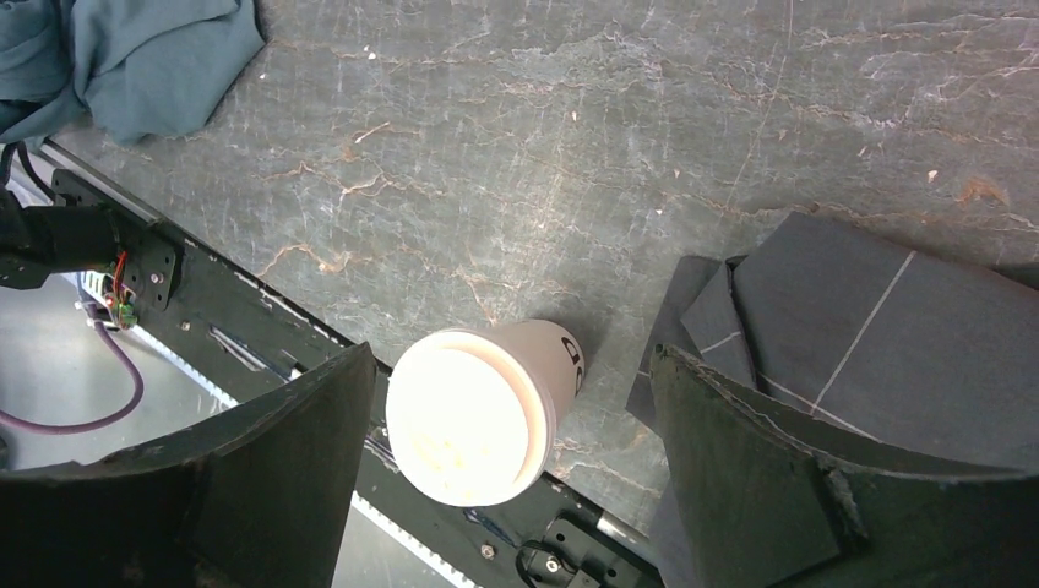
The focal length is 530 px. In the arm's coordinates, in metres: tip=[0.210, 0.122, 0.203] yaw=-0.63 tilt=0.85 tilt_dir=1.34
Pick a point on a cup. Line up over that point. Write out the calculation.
Cup: at (485, 382)
Where the gripper would land: (641, 286)
Error right in the image ≈ -0.048 m
Error up in the image ≈ -0.035 m
Image right, in the arm's axes = (cos(yaw), sin(yaw)) = (cos(-0.63), sin(-0.63)) = (0.808, -0.589)
Image up, in the arm's axes = (-sin(yaw), cos(yaw)) = (0.589, 0.808)
Move = error right × image right + error up × image up = -0.048 × (0.808, -0.589) + (-0.035) × (0.589, 0.808) = (-0.059, 0.000) m
Goal = tip + move = (0.210, 0.122) + (-0.059, 0.000) = (0.151, 0.122) m
Distance to move = √((-0.059)² + 0.000²) = 0.059 m
Lined up already (within 0.02 m)? 0.059 ≥ 0.02, so no
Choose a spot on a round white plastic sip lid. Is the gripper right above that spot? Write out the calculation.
Round white plastic sip lid: at (456, 417)
Where the gripper would land: (641, 286)
Error right in the image ≈ -0.065 m
Error up in the image ≈ -0.055 m
Image right, in the arm's axes = (cos(yaw), sin(yaw)) = (cos(-0.63), sin(-0.63)) = (0.808, -0.589)
Image up, in the arm's axes = (-sin(yaw), cos(yaw)) = (0.589, 0.808)
Move = error right × image right + error up × image up = -0.065 × (0.808, -0.589) + (-0.055) × (0.589, 0.808) = (-0.085, -0.006) m
Goal = tip + move = (0.210, 0.122) + (-0.085, -0.006) = (0.125, 0.116) m
Distance to move = √((-0.085)² + (-0.006)²) = 0.085 m
Lined up (within 0.02 m)? 0.085 ≥ 0.02, so no
